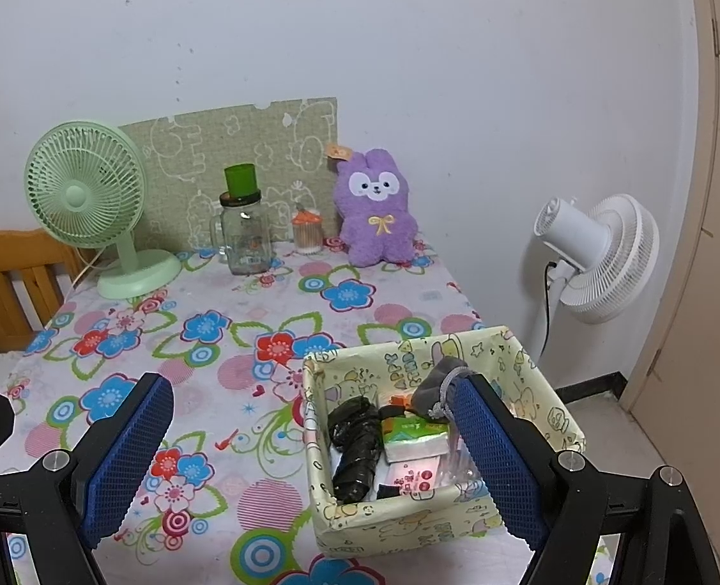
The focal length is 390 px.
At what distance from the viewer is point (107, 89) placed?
0.573m

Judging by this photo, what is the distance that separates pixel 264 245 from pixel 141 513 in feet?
1.572

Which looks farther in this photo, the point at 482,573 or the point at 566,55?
the point at 566,55

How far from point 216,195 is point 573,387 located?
1309 millimetres

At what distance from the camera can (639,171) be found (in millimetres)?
839

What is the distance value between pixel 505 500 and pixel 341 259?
2.119ft

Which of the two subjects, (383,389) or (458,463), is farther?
(383,389)

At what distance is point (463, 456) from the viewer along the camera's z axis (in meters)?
0.299

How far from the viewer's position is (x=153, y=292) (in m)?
0.625

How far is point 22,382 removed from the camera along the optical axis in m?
0.397

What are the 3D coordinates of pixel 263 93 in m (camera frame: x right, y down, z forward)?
(-0.172, -0.369, 0.647)

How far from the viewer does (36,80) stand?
515 millimetres

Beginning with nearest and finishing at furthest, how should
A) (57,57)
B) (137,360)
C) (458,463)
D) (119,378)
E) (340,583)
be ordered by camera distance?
(340,583)
(458,463)
(119,378)
(137,360)
(57,57)

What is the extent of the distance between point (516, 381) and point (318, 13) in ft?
2.205

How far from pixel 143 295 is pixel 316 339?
1.119 feet

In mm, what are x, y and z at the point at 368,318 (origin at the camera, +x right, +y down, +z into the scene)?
(12, 36, 553)

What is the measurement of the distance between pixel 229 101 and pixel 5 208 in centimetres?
61.1

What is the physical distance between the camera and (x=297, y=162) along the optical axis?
0.724m

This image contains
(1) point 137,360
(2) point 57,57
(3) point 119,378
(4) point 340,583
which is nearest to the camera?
(4) point 340,583

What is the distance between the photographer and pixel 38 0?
0.424 m

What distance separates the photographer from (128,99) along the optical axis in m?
0.596

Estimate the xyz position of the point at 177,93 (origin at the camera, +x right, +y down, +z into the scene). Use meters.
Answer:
(-0.336, -0.375, 0.613)
